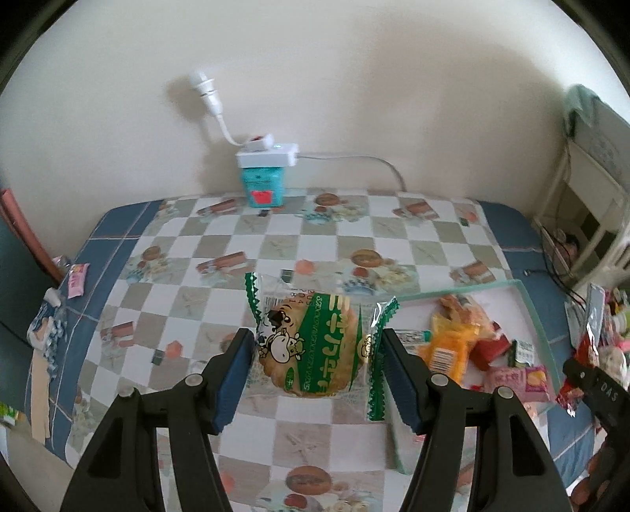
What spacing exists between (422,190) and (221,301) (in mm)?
485

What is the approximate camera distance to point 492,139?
0.37 m

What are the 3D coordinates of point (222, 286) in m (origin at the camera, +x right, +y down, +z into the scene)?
(-0.146, 0.026, 0.366)

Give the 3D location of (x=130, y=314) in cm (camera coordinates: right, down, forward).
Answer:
(-32.3, 7.8, 33.2)

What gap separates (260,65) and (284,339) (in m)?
0.46

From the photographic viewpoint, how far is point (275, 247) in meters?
0.41

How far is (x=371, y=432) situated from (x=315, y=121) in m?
0.51

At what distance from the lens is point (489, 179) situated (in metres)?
0.45

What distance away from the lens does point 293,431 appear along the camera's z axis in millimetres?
235

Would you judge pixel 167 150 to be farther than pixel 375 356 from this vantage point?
Yes

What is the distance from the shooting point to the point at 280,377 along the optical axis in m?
0.09

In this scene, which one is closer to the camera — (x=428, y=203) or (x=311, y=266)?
(x=311, y=266)

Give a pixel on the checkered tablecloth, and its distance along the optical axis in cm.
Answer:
(276, 244), 41.7 cm

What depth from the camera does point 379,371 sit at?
97 mm

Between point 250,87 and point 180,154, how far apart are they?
9.05 inches

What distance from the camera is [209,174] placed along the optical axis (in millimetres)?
497

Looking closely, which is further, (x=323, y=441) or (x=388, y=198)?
(x=388, y=198)

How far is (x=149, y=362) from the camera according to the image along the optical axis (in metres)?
0.28
